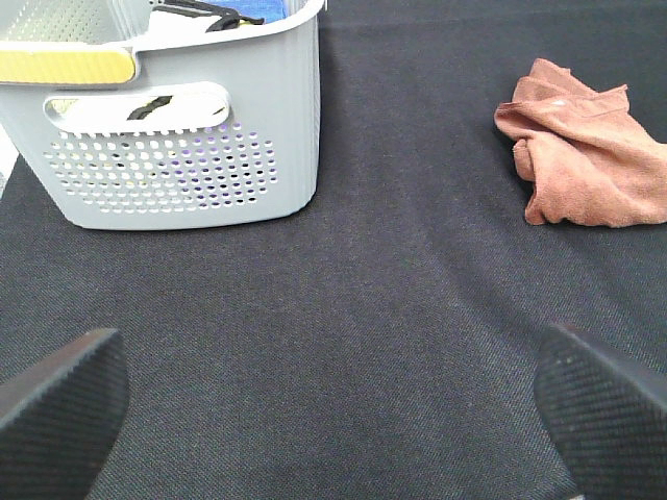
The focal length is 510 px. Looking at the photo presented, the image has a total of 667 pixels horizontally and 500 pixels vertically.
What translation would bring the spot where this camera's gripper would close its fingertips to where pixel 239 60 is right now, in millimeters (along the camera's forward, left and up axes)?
(176, 53, 127)

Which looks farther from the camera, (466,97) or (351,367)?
(466,97)

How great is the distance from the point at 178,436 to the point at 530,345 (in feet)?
0.781

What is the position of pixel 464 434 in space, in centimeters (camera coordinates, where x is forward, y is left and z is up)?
(31.7, -8.1, -12.7)

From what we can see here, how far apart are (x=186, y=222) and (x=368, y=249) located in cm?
14.8

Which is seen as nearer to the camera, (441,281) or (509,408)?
(509,408)

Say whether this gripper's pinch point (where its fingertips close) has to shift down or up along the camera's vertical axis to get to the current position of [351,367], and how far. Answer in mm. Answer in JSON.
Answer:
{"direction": "down", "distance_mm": 62}

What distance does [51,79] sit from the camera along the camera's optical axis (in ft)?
0.957

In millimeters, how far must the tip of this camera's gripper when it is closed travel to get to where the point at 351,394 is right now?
227

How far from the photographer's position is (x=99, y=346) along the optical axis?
0.104 metres

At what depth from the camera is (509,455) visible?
0.308 m

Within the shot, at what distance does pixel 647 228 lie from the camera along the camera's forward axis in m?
0.414

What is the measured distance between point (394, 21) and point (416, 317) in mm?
408

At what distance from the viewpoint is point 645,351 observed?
0.346 m

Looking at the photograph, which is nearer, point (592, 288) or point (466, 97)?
point (592, 288)

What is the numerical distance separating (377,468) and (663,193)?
0.964 ft

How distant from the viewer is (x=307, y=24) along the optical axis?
0.306 meters

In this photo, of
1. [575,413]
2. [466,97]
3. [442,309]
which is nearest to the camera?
[575,413]

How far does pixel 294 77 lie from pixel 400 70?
0.897 ft

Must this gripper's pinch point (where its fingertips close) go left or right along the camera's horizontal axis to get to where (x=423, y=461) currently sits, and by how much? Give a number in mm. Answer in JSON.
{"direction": "right", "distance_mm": 55}

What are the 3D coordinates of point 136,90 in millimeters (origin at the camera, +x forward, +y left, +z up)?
(309, 117, 82)

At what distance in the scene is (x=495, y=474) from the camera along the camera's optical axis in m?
0.303

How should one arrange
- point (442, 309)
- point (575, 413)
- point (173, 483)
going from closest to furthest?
point (575, 413)
point (173, 483)
point (442, 309)

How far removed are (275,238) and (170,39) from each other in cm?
18.0

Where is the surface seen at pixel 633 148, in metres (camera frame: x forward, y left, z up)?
(0.389, -0.226, 0.059)

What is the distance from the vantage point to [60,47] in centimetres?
28.2

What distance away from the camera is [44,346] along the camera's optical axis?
36.4 centimetres
